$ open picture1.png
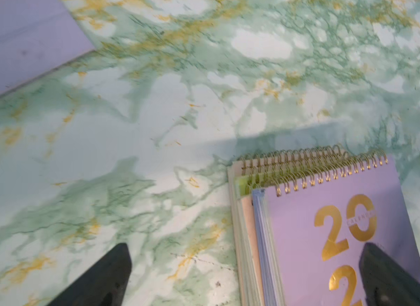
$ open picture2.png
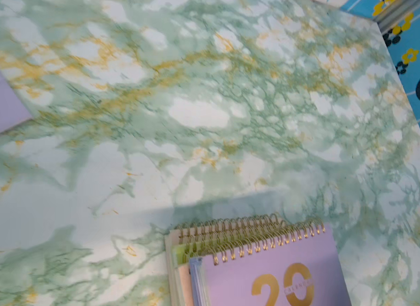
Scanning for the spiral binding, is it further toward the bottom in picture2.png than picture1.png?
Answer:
Yes.
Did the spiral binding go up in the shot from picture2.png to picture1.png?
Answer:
Yes.
